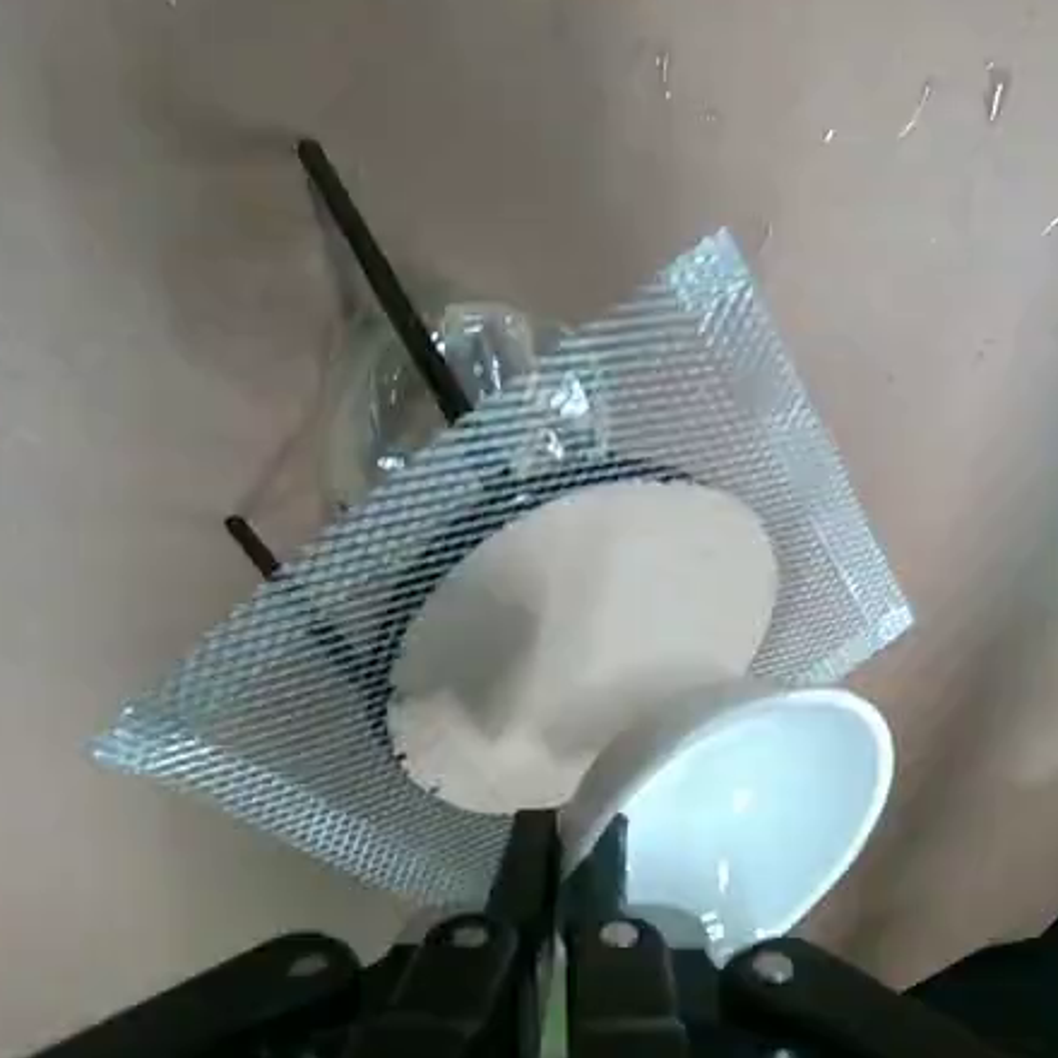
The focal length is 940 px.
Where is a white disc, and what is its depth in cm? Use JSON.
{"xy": [568, 616], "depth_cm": 17.5}
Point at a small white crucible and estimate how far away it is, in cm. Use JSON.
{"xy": [758, 785], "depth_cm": 16.7}
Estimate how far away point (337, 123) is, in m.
0.224
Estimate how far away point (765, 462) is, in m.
0.173
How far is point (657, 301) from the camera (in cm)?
14.1
